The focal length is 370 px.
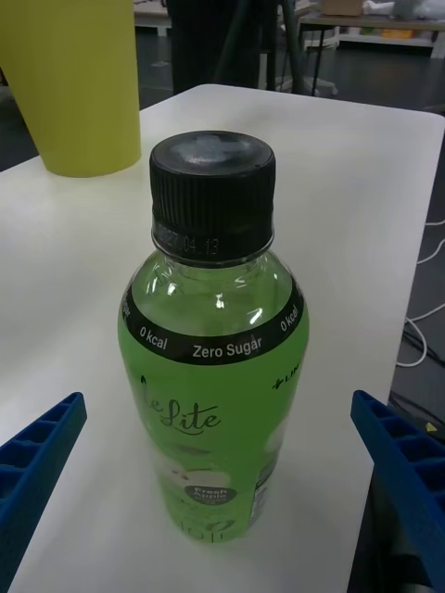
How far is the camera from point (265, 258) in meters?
0.100

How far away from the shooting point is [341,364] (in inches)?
11.61

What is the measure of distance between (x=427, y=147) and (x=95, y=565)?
29.26 inches

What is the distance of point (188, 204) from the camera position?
79 millimetres

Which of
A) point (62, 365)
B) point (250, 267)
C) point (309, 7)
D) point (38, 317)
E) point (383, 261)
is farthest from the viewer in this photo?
point (309, 7)

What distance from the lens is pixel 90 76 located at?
45.9cm

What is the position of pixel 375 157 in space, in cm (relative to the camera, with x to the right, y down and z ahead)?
(25.7, -23.5, 60.5)

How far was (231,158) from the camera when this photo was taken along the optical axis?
0.081 meters

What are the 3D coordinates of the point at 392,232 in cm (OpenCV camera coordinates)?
(20.8, -8.1, 44.0)

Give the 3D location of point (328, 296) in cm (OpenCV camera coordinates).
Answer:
(10.5, -0.2, 35.4)

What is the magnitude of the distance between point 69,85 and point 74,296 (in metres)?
0.291

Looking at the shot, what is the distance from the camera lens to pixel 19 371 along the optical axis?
28.9 centimetres

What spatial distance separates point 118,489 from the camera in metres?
0.223

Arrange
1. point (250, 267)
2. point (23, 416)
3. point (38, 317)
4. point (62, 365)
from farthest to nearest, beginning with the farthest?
point (38, 317) → point (62, 365) → point (23, 416) → point (250, 267)

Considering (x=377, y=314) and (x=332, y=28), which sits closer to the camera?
(x=377, y=314)

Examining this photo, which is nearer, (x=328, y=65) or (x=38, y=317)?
(x=38, y=317)

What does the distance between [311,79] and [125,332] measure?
404.4 cm

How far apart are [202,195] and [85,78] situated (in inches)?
19.28

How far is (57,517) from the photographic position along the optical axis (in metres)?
0.212

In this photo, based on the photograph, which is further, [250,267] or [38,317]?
[38,317]

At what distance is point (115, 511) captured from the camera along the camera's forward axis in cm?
21.4

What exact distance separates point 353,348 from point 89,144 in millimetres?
450

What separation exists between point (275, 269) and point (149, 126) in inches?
28.14
